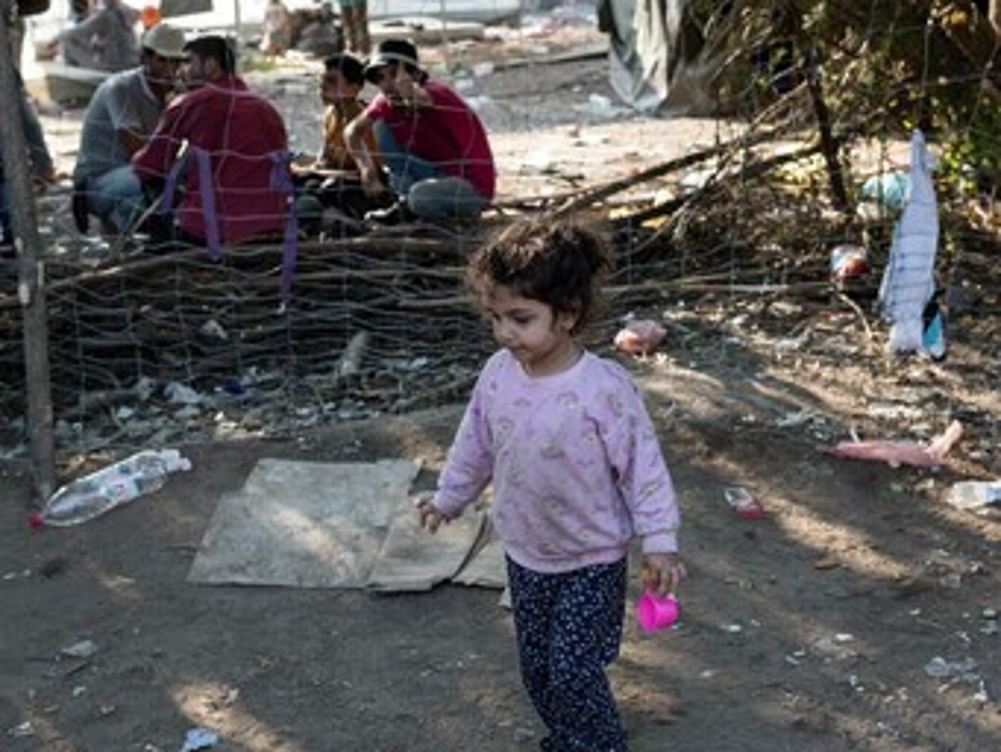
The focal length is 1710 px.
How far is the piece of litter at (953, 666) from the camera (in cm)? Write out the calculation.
Endpoints: (924, 666), (974, 670)
True span: about 12.0 cm
Span in the image = sqrt((974 - 924)^2 + (670 - 666)^2) = 50 px
Distance = focal length * true span / span in the image = 1710 * 12.0 / 50 = 410.4 cm
